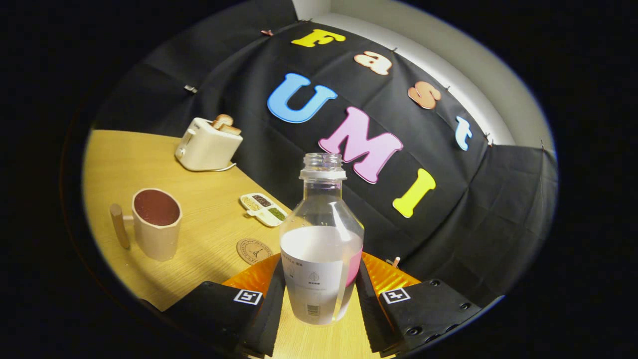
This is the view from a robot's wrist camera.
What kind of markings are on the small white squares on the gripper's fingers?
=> Black, blocky tag-like patterns
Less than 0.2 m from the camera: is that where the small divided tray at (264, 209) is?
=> no
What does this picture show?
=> A gripper's fingers are around a clear plastic object above a wooden surface, with other items nearby and colourful letters on a black cloth behind.
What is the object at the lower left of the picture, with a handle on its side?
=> It is a mug with a reddish-brown inside.
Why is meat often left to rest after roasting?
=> So it keeps its juices
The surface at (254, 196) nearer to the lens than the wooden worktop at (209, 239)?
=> no
